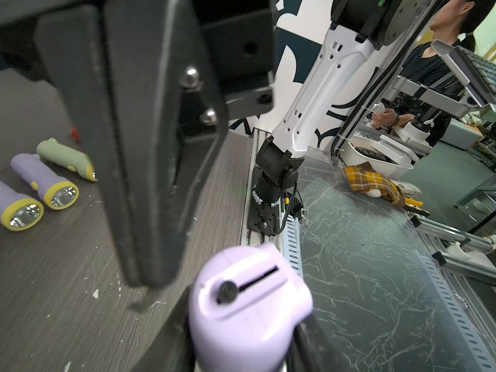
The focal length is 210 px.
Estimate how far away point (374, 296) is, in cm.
41.4
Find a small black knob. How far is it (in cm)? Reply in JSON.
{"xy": [228, 289], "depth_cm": 6.5}
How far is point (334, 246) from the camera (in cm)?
47.3
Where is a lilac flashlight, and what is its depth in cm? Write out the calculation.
Pixel: (251, 299)
Edges: (189, 307), (312, 307)
Span in the image = 312 - 189 = 123 px
True span ≈ 4.0 cm
Distance from the camera = focal length × true span / span in the image = 210 × 4.0 / 123 = 6.8 cm
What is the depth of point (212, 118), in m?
0.093
